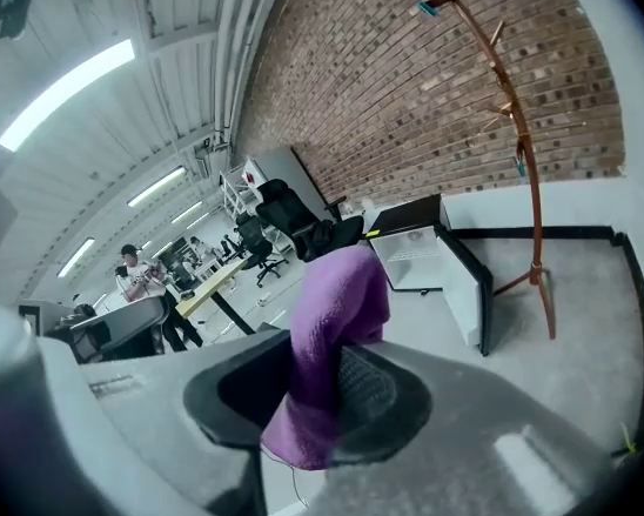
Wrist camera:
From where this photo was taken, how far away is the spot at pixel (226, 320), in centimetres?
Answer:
234.3 cm
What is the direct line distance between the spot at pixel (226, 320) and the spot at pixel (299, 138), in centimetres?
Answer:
261.5 cm
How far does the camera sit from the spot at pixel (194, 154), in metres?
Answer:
2.734 m
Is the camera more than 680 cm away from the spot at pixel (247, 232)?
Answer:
no
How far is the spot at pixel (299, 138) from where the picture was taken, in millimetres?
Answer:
1715 mm
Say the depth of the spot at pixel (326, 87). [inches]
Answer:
42.4 in
